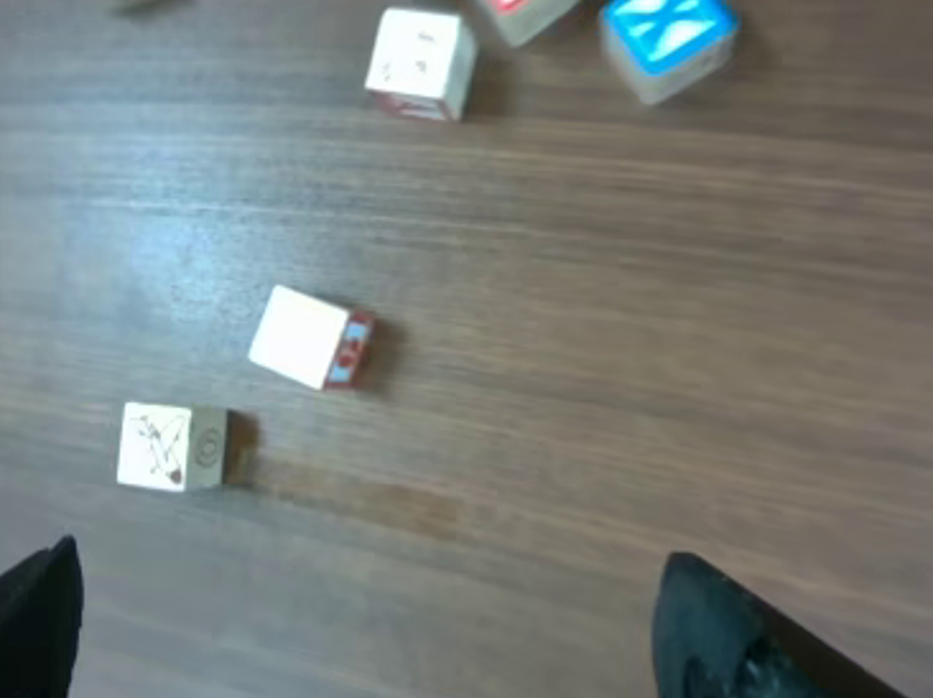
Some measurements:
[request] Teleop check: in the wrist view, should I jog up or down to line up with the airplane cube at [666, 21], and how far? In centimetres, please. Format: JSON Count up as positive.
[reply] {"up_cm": 3.9}
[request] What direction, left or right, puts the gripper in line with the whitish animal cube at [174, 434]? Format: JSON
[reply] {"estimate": "left"}
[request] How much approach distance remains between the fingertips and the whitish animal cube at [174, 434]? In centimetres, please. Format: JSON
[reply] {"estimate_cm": 18.0}
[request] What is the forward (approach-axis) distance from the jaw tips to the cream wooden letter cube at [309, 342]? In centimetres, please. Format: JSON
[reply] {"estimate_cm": 18.5}
